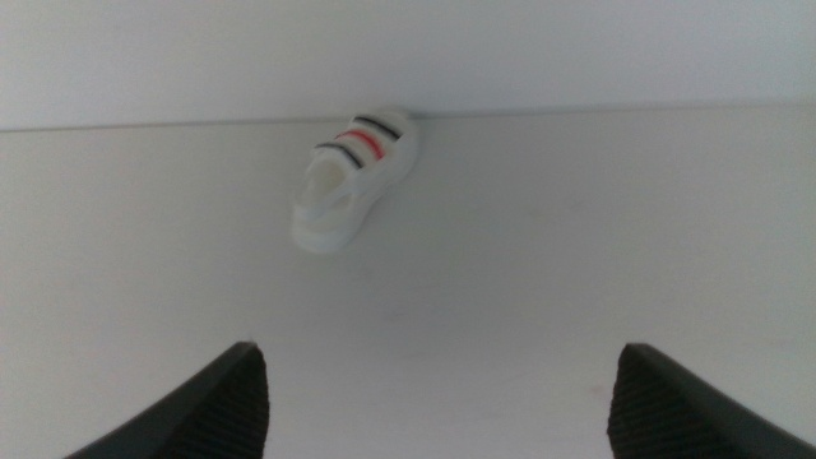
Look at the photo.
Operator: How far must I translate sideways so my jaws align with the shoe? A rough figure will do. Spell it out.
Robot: Forty-two millimetres to the left.
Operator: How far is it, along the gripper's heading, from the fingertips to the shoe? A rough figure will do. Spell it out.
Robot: Two hundred eighty-one millimetres.
